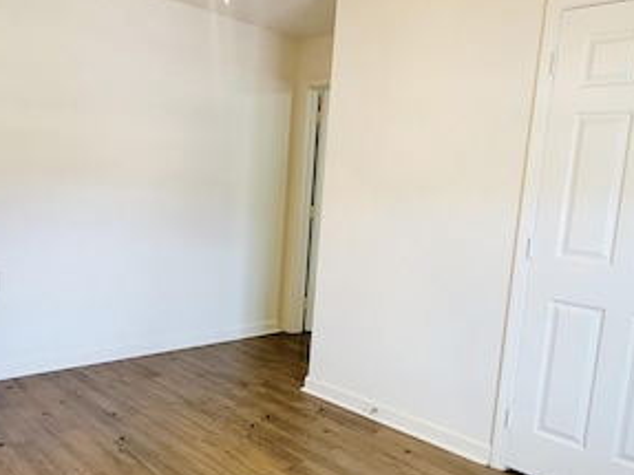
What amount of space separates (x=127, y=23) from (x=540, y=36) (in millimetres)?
2546

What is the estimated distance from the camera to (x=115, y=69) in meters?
3.70

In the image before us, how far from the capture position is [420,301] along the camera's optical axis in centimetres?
302

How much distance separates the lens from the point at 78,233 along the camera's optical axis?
11.9 ft

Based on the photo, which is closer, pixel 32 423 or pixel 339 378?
pixel 32 423

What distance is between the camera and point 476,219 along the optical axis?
9.20 feet

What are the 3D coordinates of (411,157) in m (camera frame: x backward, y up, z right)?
(-3.05, 0.41, 0.49)

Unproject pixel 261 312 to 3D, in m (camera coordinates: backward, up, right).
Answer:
(-4.83, -0.66, -0.49)

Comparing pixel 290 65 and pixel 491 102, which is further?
pixel 290 65

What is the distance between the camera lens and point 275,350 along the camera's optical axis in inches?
174

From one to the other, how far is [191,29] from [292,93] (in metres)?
1.04

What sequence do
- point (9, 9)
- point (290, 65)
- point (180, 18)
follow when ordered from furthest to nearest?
point (290, 65) → point (180, 18) → point (9, 9)

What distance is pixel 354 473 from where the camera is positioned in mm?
2561

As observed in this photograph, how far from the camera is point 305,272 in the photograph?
4.87 meters

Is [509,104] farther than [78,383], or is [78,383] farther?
[78,383]

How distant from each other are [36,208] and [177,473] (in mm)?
1936

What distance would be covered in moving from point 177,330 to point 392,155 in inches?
85.5

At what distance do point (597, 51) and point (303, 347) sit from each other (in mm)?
2984

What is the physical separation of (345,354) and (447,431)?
0.76 metres

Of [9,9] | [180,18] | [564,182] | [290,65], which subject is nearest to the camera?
[564,182]

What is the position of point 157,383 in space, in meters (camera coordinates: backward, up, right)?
(-3.48, -0.93, -1.01)

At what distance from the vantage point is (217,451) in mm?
2651

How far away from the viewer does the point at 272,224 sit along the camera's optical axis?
4810 millimetres
